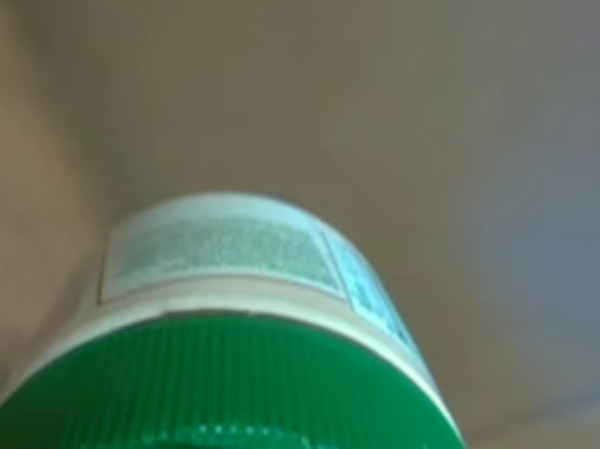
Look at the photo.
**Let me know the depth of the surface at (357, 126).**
approx. 25.5cm

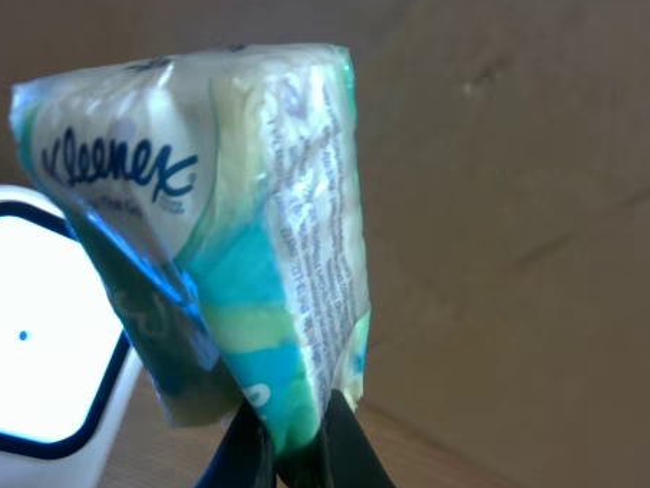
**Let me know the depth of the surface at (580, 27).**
approx. 17.4cm

